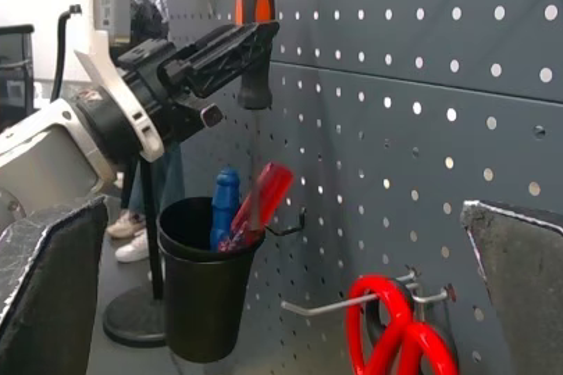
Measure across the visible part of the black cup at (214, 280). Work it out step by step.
Actual size ≈ 6.3 cm
Opposite edges: (164, 280), (248, 280)
Size in the image = 248 - 164 = 84 px
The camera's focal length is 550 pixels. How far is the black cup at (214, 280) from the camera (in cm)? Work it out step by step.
Depth = focal length * actual size / size in the image = 550 * 6.3 / 84 = 41.2 cm
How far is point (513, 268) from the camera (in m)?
0.091
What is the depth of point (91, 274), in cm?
9.1
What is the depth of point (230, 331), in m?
0.426
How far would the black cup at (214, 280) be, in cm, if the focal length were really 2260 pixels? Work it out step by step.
Depth = focal length * actual size / size in the image = 2260 * 6.3 / 84 = 169.5 cm
